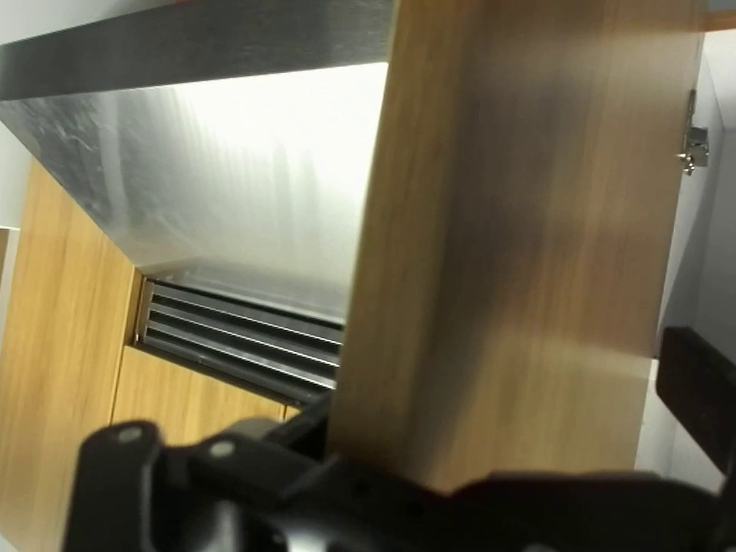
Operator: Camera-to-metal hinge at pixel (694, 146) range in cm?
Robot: 47.8 cm
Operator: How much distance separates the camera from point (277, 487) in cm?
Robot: 9.2 cm
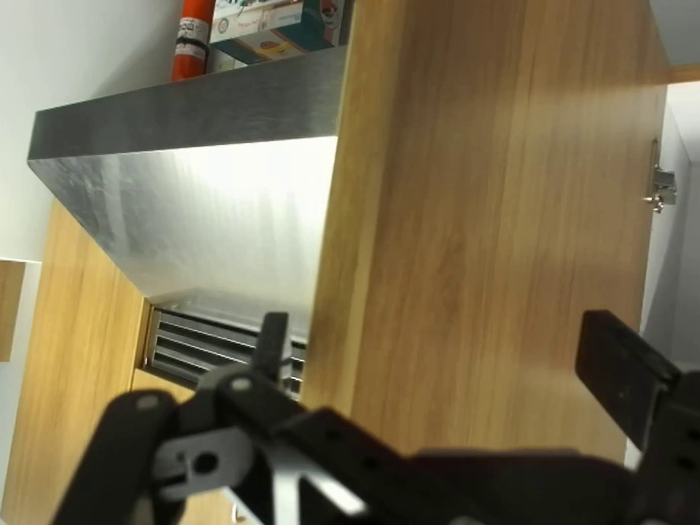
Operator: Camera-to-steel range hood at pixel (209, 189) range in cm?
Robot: 59.5 cm
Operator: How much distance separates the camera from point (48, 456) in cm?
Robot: 115.9 cm
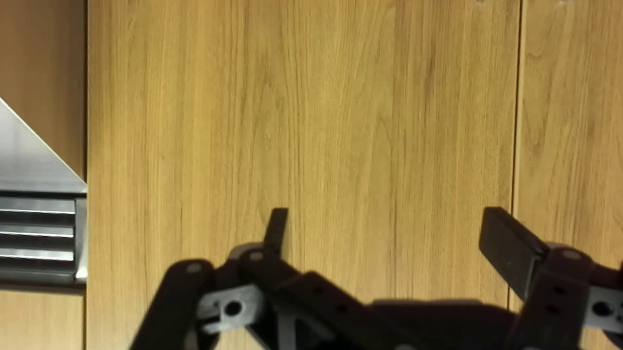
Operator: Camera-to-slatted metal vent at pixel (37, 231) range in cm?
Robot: 41.0 cm
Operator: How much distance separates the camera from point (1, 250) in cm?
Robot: 41.1 cm
